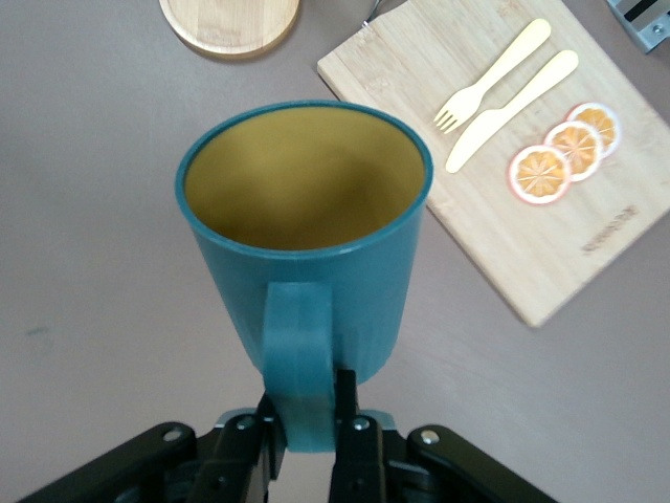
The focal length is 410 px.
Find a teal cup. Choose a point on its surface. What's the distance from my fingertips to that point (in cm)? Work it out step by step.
Where the fingertips would meet: pixel (312, 409), depth: about 16.4 cm
Teal cup: pixel (300, 194), depth: about 17.2 cm
Ahead = object depth - fingertip depth = 17.2 - 16.4 = 0.8 cm
Right of the fingertips: about -0.5 cm
Down from the fingertips: about -8.8 cm
Distance = sqrt(ahead^2 + right^2 + down^2) = sqrt(0.8^2 + (-0.5)^2 + (-8.8)^2) = 8.9 cm
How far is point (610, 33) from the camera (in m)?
0.422
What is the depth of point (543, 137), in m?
0.392
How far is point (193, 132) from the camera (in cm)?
39.0
